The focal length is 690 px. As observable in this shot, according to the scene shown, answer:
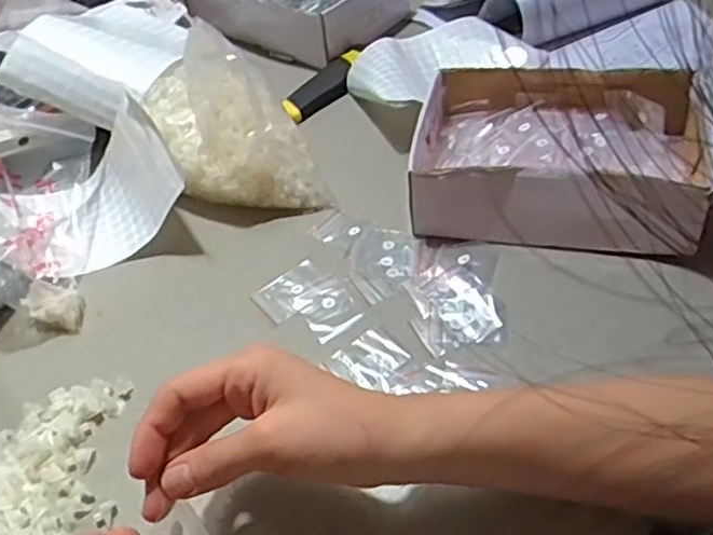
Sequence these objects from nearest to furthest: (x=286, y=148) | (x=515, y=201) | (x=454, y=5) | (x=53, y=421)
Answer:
(x=53, y=421), (x=515, y=201), (x=286, y=148), (x=454, y=5)

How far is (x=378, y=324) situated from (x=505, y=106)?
261 mm

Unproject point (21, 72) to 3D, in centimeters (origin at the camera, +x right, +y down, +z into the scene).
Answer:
(-29.8, -17.3, 62.3)

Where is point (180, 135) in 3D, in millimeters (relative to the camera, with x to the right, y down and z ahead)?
(-153, -115, 606)

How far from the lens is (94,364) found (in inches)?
20.73

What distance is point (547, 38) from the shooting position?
954mm

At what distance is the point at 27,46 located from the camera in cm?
63.3

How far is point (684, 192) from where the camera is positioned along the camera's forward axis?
490 millimetres

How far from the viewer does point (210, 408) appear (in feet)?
1.187

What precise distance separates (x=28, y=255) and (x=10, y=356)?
0.268 ft

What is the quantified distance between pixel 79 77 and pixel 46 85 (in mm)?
29

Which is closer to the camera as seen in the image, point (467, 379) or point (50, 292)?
point (467, 379)

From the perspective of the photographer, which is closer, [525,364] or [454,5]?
[525,364]

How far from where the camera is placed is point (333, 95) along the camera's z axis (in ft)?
2.418

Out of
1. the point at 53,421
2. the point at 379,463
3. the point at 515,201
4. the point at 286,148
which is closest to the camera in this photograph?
the point at 379,463

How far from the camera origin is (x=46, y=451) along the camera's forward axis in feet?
1.507

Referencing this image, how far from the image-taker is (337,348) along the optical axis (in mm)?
501

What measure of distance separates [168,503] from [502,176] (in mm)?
333

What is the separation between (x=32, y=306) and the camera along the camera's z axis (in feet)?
1.772

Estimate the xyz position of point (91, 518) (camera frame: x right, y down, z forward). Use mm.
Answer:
(-163, 154, 430)

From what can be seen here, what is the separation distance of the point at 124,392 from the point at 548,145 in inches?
15.11

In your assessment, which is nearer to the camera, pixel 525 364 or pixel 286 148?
pixel 525 364

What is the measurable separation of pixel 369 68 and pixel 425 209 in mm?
205
